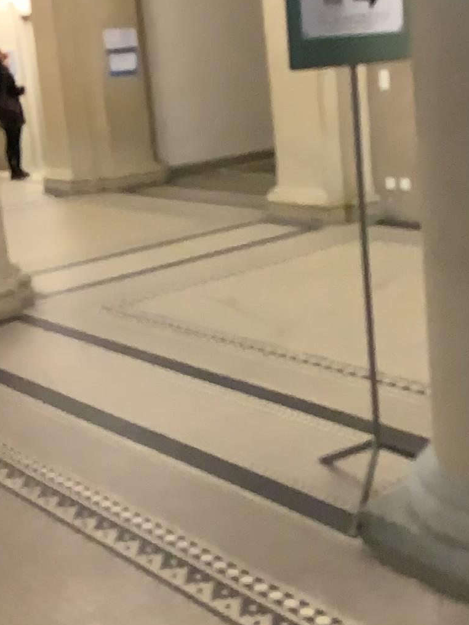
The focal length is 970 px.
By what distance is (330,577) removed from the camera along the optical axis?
110 inches

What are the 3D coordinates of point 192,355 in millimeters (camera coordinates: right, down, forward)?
(-203, 207, 4837)

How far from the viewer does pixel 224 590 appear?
2799 mm

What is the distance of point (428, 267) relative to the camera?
8.54 feet

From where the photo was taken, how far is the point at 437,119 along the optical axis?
8.05 feet

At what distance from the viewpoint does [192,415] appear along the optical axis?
413 centimetres

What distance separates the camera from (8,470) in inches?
149

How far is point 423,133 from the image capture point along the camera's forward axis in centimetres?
251

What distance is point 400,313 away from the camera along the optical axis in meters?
4.91

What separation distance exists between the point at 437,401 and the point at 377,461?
802 mm

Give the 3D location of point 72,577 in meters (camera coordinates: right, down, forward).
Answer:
(-0.47, 0.77, 2.96)

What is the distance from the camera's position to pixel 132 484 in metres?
3.55

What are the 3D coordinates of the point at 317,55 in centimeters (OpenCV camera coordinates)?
(25, -77, 286)
